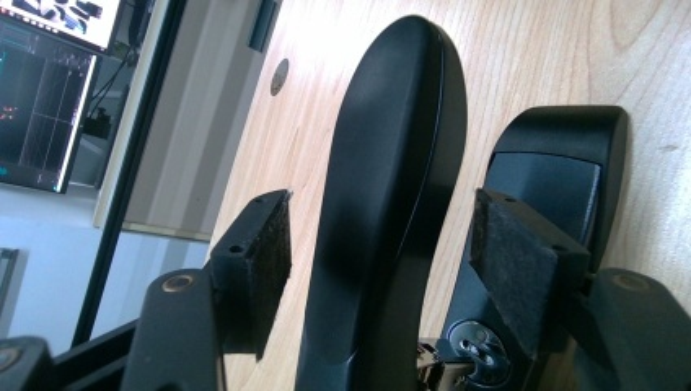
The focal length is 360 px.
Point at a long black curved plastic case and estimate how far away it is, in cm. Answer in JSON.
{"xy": [400, 136], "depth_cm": 8.1}
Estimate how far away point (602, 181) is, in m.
0.125
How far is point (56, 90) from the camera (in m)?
1.448
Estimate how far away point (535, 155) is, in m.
0.145
